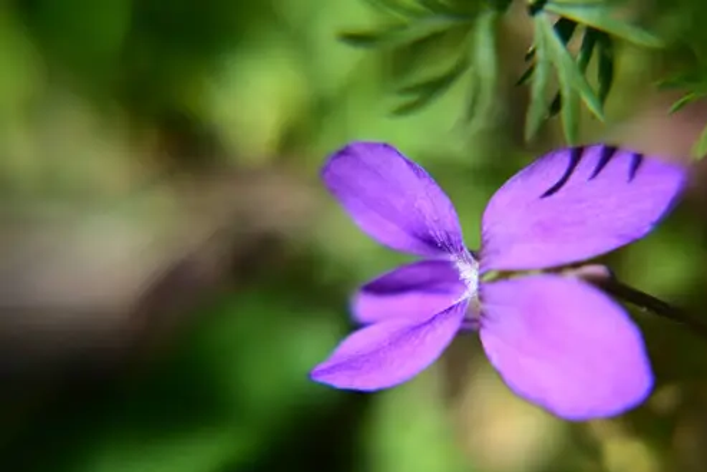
Please report the distance between the lens and the flower petal seen at [575, 207]. Say it as you would aloud.
=> Eleven centimetres
How far away does the thin stem sit from the point where this was shot? Say it as you would aloud.
=> Eleven centimetres
Distance of the narrow green leaflet seen at [568, 81] from the lens? Say it as you would aloud.
=> Twelve centimetres
Which is closest to the camera between pixel [668, 471] and pixel [551, 323]?
=> Pixel [551, 323]
Estimate the camera's range to the purple flower. Say it as you would aloud.
=> Eleven centimetres
Distance between the narrow green leaflet seen at [568, 81] and pixel [551, 323] please
Say it as you would aloud.
=> Two centimetres
